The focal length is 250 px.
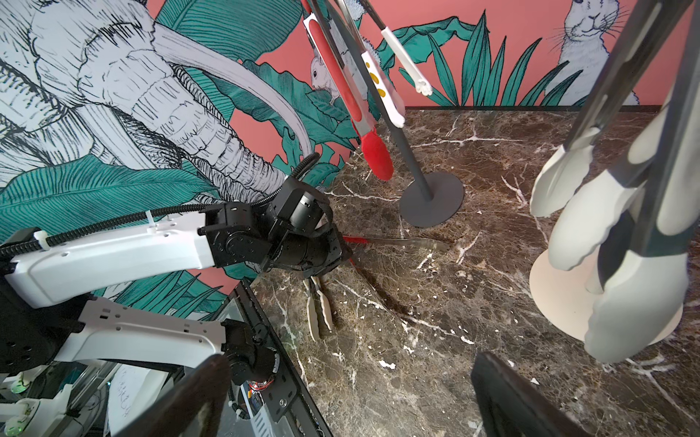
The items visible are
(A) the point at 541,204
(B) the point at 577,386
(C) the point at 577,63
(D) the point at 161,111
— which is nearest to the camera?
(A) the point at 541,204

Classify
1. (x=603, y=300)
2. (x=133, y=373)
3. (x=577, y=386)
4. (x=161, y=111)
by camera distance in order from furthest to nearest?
(x=133, y=373), (x=161, y=111), (x=577, y=386), (x=603, y=300)

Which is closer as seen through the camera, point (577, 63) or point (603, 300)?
point (603, 300)

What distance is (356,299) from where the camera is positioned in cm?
51.4

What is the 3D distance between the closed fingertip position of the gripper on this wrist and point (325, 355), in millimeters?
436

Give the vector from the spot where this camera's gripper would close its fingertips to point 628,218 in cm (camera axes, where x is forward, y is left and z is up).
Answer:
(5.1, -16.8, 5.4)

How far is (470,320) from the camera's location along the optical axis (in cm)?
38.5

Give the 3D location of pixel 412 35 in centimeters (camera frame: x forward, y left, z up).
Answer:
(62.0, -16.7, 44.6)

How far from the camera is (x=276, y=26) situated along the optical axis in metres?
0.616

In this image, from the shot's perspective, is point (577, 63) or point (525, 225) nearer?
point (525, 225)

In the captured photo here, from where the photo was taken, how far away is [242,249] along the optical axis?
327 millimetres

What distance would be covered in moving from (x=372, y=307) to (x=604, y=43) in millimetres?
584

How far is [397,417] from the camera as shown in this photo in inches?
14.52

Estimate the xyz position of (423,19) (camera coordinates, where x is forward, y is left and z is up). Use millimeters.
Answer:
(575, -180, 449)

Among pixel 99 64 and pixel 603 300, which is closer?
pixel 603 300

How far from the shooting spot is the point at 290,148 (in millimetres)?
733

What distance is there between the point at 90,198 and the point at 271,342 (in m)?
0.478

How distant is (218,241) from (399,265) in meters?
0.336

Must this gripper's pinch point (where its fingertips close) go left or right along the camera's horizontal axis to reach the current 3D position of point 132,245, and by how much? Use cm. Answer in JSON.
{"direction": "left", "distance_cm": 24.3}

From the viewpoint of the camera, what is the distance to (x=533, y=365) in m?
0.319

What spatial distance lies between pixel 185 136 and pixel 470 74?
69.8 cm

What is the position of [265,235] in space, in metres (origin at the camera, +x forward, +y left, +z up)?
(0.354, 0.117, -0.014)

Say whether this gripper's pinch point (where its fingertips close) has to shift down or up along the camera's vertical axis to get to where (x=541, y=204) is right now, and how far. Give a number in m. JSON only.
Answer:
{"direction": "up", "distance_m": 0.069}

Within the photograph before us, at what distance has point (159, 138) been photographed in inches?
21.50

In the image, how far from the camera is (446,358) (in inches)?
14.79

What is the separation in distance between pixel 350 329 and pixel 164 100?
0.601 metres

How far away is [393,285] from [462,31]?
0.538 meters
